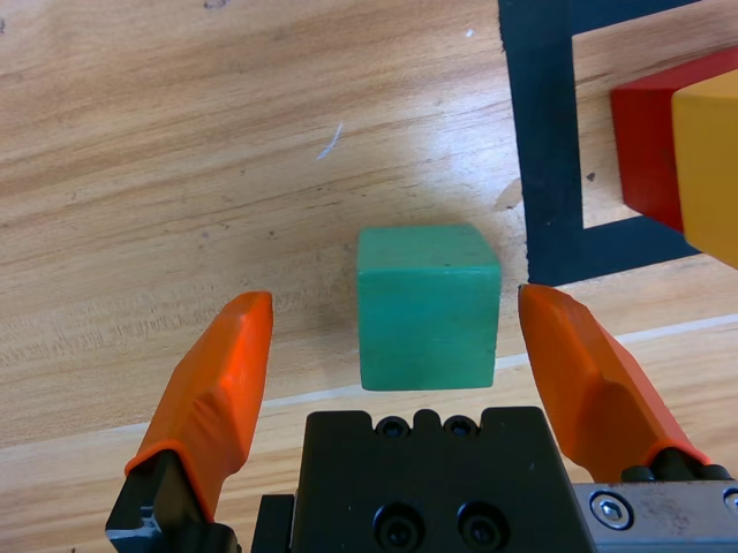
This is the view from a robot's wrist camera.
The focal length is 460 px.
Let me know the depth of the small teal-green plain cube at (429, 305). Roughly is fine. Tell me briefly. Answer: Close to 13cm.
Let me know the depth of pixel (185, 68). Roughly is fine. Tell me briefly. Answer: Close to 14cm.
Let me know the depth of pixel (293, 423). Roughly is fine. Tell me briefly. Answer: Close to 20cm.
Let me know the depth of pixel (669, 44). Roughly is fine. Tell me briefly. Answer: Close to 14cm.
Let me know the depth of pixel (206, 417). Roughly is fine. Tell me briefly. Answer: Close to 9cm.
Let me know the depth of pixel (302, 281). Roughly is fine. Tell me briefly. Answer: Close to 17cm.
